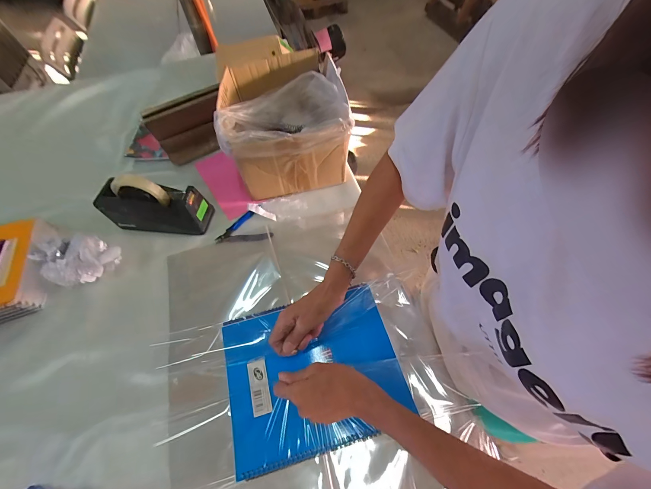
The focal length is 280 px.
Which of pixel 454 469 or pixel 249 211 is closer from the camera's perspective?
pixel 454 469

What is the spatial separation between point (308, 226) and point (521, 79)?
1.509 ft

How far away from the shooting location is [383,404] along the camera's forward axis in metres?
0.30

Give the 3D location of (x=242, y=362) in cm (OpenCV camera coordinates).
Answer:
(-12.4, 17.6, 41.0)

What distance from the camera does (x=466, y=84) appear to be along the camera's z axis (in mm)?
238

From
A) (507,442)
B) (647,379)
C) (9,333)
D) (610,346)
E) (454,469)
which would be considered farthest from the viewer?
(9,333)

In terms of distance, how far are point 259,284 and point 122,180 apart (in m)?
0.32

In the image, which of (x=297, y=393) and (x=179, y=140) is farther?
(x=179, y=140)

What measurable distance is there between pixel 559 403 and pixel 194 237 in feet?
2.01

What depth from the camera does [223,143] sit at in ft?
1.63

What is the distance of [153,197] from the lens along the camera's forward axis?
0.54 m

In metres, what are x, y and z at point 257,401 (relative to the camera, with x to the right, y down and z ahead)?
(-0.096, 0.223, 0.391)

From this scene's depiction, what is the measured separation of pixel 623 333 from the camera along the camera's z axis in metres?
0.17

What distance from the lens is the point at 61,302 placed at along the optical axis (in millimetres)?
519

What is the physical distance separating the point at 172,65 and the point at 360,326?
1.02 m

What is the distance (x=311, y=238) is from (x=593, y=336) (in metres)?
0.47

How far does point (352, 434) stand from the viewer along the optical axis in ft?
1.20

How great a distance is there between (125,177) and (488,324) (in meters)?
0.63

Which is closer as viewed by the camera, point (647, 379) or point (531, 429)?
point (647, 379)

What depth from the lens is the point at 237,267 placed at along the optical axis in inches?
22.19

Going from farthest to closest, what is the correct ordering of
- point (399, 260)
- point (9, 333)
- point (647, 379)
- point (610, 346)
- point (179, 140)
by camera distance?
point (399, 260) → point (179, 140) → point (9, 333) → point (610, 346) → point (647, 379)

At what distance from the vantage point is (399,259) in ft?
4.58

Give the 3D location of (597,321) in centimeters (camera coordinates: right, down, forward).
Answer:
(17.9, 5.0, 18.1)
